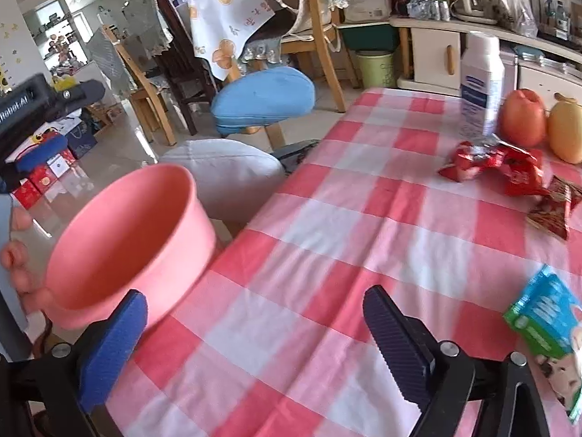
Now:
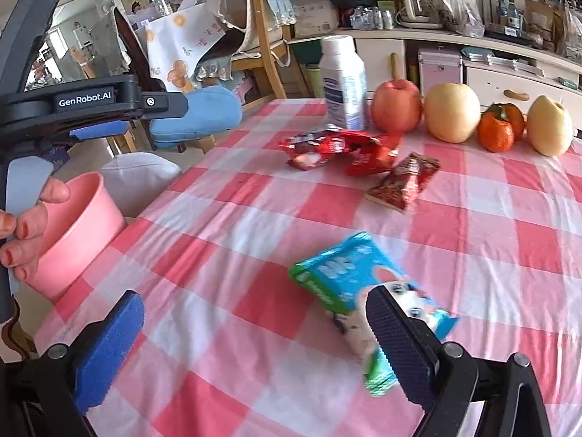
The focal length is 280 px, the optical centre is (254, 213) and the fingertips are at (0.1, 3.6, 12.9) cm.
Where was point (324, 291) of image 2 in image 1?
[543, 337]
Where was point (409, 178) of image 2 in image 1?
[566, 205]
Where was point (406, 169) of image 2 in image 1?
[563, 196]
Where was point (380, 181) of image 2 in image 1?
[537, 205]
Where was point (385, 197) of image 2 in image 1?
[546, 224]
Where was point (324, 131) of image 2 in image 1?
[496, 145]
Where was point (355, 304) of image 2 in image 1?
[572, 349]
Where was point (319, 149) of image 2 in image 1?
[488, 162]
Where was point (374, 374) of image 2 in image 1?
[573, 410]
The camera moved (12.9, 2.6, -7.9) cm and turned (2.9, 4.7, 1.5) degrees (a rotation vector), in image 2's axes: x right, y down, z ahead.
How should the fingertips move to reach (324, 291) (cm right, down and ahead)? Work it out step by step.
Same point in image 1: (543, 337)
Lens distortion: too large to triangulate
Estimated depth: about 17.6 cm
Right of the camera: about 4.6 cm
Down from the camera: about 5.1 cm
From the fingertips = (right, down, depth) - fingertips = (4.6, 5.1, 17.6) - (0.1, 3.6, 12.9) = (4.5, 1.5, 4.7) cm
Would closing now pinch that exact spot? no
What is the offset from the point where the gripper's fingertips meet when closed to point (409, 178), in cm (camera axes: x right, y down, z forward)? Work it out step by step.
Same point in image 1: (566, 205)
Lens distortion: too large to triangulate
Estimated depth: about 23.3 cm
Right of the camera: about 14.6 cm
Down from the camera: about -3.3 cm
From the fingertips = (right, down, depth) - fingertips = (14.6, -3.3, 23.3) - (0.1, 3.6, 12.9) = (14.5, -6.9, 10.4) cm
Would closing now pinch that exact spot? no
